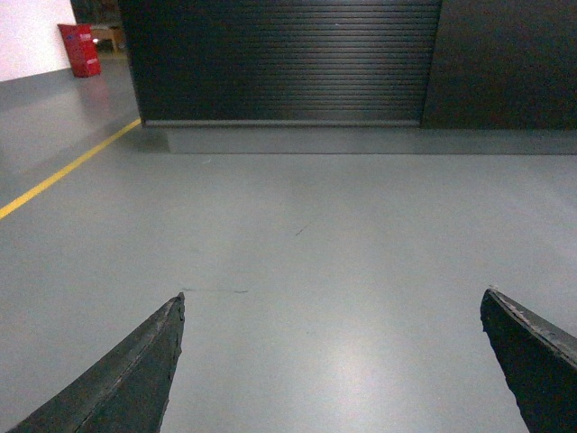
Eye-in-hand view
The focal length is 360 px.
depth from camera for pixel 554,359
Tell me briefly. Relative to the camera, pixel 554,359 sits at a depth of 75 millimetres.
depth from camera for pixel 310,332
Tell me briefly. Relative to the camera, pixel 310,332 sits at a depth of 834 millimetres.
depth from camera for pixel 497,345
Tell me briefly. Relative to the camera, pixel 497,345 sits at a depth of 88 millimetres.
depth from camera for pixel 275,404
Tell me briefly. Relative to the camera, pixel 275,404 sits at a depth of 691 millimetres.
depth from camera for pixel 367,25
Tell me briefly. Relative to the camera, pixel 367,25 sits at a depth of 1551 millimetres.
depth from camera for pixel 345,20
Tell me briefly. Relative to the camera, pixel 345,20 sits at a depth of 1547 millimetres.
